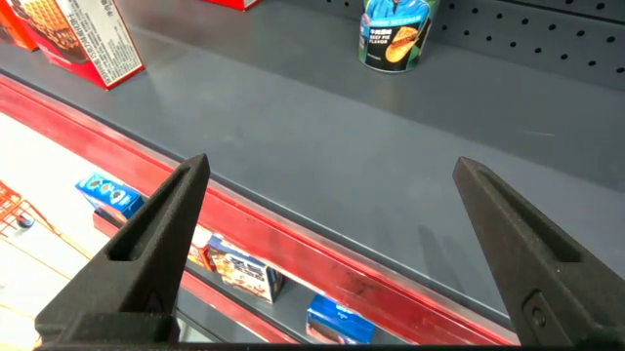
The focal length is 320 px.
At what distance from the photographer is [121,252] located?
7.9 cm

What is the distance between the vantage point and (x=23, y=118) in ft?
1.070

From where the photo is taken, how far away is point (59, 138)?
1.032 feet

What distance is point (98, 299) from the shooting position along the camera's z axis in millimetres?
65

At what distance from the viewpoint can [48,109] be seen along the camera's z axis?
298 millimetres

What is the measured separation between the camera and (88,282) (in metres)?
0.069
